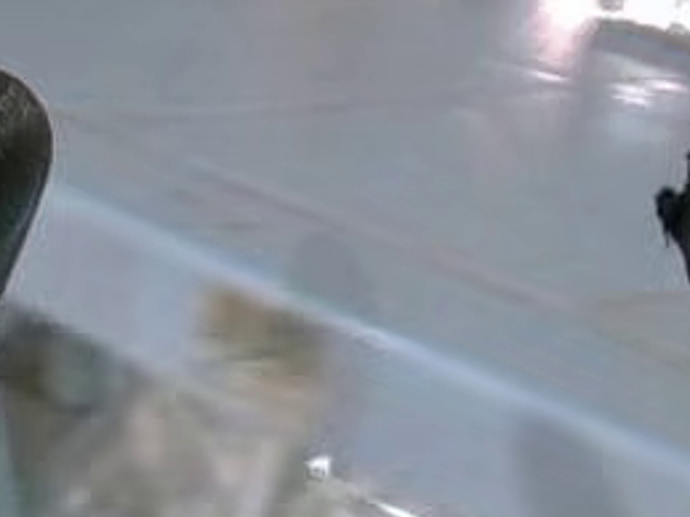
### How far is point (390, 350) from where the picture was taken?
9.3 inches

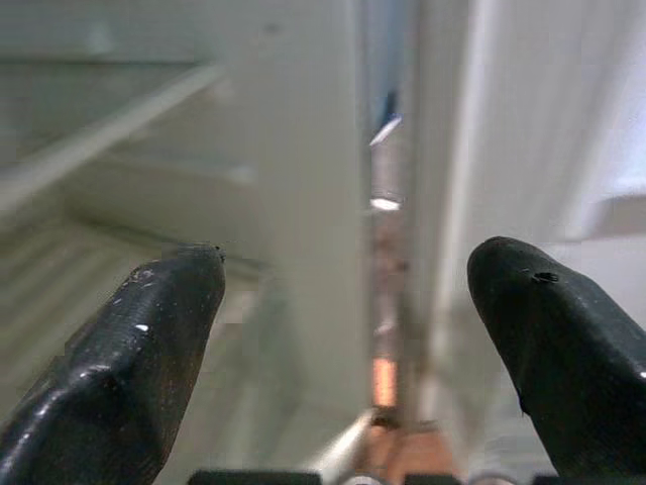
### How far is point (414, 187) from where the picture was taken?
10.2 inches

